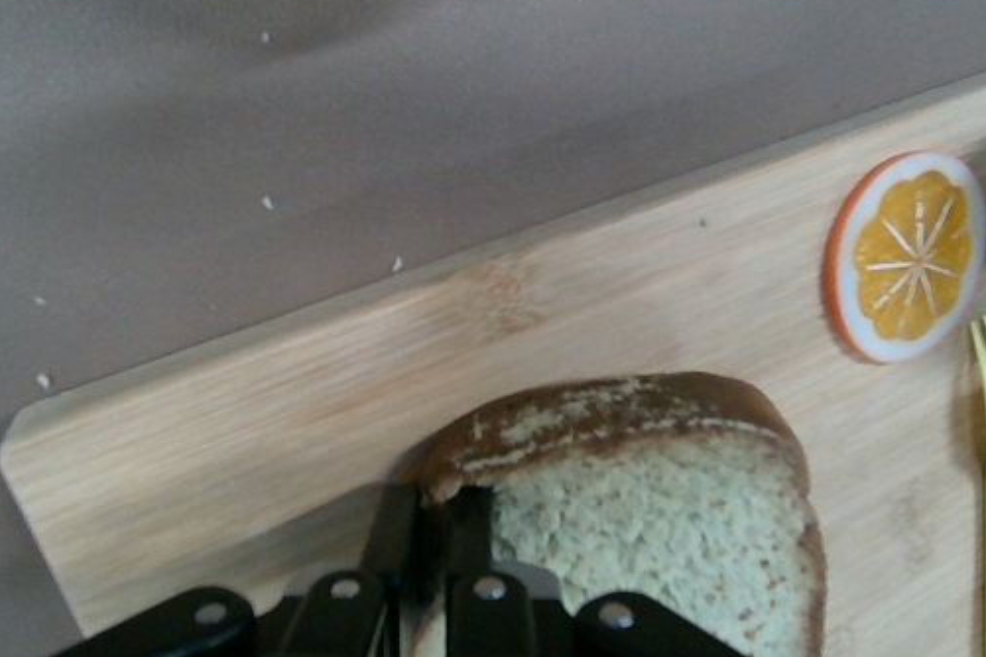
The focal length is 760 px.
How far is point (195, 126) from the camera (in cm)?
14.8
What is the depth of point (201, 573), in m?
0.151
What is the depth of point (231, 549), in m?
0.152
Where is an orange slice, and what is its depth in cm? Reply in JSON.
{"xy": [908, 242], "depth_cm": 20.1}
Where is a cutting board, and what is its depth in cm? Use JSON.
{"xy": [231, 461], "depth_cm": 14.9}
